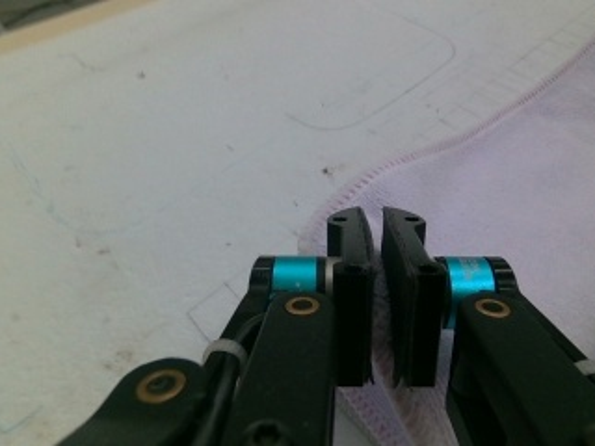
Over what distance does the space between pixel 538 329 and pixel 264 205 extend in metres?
0.155

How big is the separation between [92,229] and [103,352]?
2.56 inches

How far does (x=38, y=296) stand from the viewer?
18.2 cm

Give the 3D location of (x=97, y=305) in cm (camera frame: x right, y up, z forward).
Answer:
(-8.4, -3.5, 17.7)

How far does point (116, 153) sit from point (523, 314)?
0.226 meters

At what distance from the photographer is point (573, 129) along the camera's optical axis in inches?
8.87

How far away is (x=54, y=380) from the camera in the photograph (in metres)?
0.159

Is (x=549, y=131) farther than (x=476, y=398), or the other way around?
(x=549, y=131)

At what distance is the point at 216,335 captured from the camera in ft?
0.540

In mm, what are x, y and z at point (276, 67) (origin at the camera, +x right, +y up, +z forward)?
(-14, 107, 280)

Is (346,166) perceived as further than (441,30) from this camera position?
No

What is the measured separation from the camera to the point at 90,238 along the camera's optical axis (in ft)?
0.653

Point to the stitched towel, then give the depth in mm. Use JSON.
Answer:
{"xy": [590, 186], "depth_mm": 197}

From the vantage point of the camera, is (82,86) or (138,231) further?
(82,86)

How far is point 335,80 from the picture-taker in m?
0.266

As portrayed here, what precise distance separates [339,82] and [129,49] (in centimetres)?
15.8

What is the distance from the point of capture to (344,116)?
24.3cm

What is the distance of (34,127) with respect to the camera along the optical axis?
0.254m
